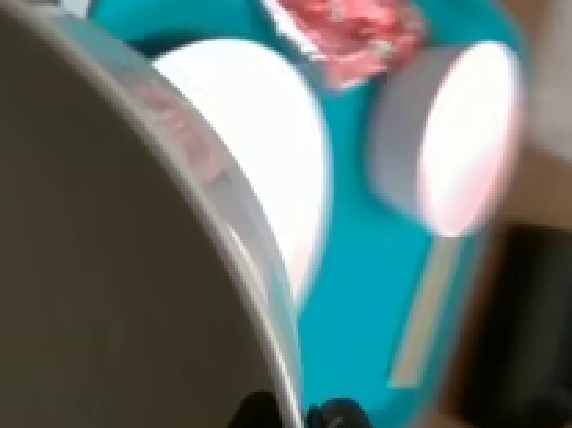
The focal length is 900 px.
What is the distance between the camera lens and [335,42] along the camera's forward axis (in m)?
0.434

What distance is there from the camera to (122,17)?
1.182 feet

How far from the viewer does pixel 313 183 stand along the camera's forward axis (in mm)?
468

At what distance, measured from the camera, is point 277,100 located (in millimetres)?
432

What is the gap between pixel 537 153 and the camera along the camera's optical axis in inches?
29.97

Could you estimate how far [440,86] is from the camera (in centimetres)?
49.7

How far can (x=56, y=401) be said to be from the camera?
136 mm

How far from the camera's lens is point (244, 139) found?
1.424 ft

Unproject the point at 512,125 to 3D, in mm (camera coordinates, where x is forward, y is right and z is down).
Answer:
(568, 144, -57)

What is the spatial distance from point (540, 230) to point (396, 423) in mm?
216

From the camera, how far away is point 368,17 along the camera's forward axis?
439 mm

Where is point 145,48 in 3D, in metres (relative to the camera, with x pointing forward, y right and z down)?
(0.373, -0.059, -0.070)

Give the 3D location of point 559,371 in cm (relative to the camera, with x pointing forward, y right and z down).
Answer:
(79.4, 23.8, 13.5)
